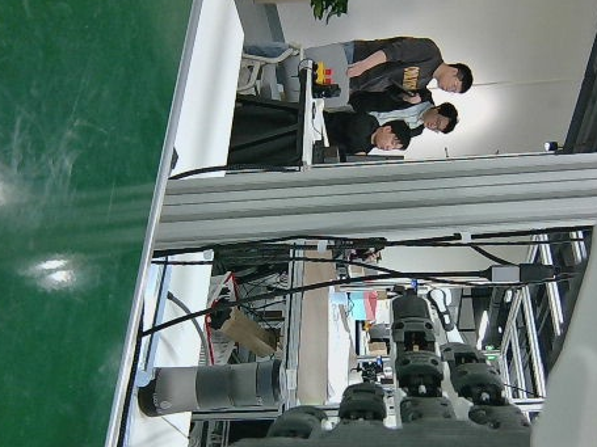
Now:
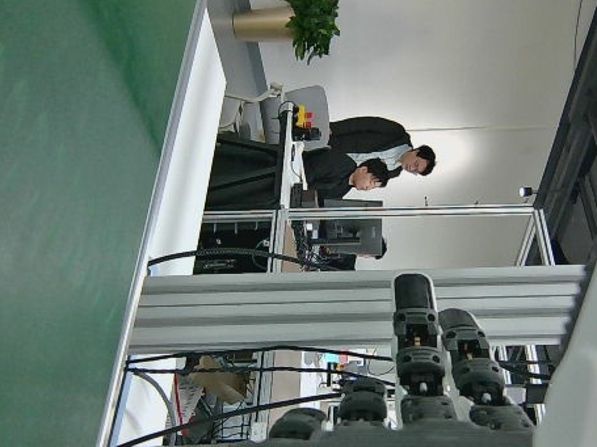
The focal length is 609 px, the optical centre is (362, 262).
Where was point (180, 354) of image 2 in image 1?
[208, 247]
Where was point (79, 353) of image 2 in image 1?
[123, 194]
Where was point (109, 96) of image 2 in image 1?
out of view
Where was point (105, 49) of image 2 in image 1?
out of view
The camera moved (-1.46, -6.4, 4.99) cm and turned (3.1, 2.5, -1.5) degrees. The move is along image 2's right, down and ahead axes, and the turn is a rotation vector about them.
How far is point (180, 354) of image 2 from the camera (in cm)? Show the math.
Same point in image 1: (208, 247)
Lens distortion: small
With the camera's turn undone = (208, 247) rotated by (-3.1, -2.5, 1.5) degrees = (179, 276)
Disparity in y = 276 − 354 = -78 px
Pixels from centre = 276 − 262 = 14 px
Depth = (focal length × move down − pixels from centre × move ahead) / disparity = (609 × (-6.4) − 14 × 4.99) / (-78) = (-3897.6 − 69.86) / (-78) = -3967.46 / (-78) = 50.9 cm
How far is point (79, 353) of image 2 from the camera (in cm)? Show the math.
Same point in image 1: (123, 194)
Lens distortion: small
With the camera's turn undone = (123, 194) rotated by (-3.1, -2.5, 1.5) degrees = (95, 220)
Disparity in y = 220 − 353 = -133 px
Pixels from centre = 220 − 262 = -42 px
Depth = (focal length × move down − pixels from centre × move ahead) / disparity = (609 × (-6.4) − (-42) × 4.99) / (-133) = (-3897.6 − (-209.58)) / (-133) = -3688.02 / (-133) = 27.7 cm
